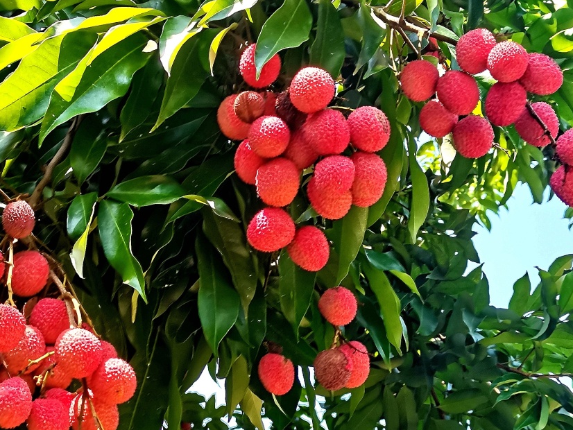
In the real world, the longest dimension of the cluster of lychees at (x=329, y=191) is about 22.7 centimetres.
